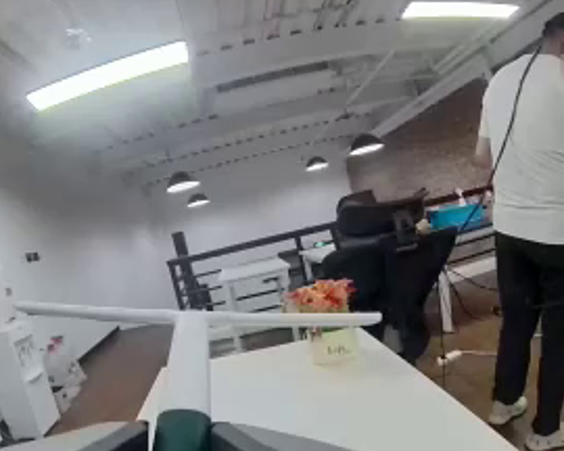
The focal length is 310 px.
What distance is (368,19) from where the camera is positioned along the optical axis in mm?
3172

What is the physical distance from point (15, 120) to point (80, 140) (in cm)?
108.2

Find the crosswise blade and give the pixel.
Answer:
(193, 318)

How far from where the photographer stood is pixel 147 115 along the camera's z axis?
346.7cm

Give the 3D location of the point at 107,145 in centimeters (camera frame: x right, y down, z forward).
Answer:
(-234.0, -117.8, 386.1)

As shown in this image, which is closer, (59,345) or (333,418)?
(333,418)

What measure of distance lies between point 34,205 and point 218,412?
9.783 feet

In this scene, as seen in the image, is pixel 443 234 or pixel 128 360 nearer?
pixel 443 234

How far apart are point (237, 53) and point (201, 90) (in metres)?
0.627

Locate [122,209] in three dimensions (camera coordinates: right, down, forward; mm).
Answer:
(-2278, -262, 4159)

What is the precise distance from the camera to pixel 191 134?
4.205m

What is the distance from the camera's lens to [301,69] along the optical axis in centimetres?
359.0

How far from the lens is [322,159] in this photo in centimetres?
485.1

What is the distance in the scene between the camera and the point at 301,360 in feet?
2.514

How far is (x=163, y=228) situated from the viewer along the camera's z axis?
428.7cm

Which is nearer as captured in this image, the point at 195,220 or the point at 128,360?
the point at 128,360

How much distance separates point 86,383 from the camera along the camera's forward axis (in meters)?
2.299

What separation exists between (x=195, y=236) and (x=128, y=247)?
999 millimetres
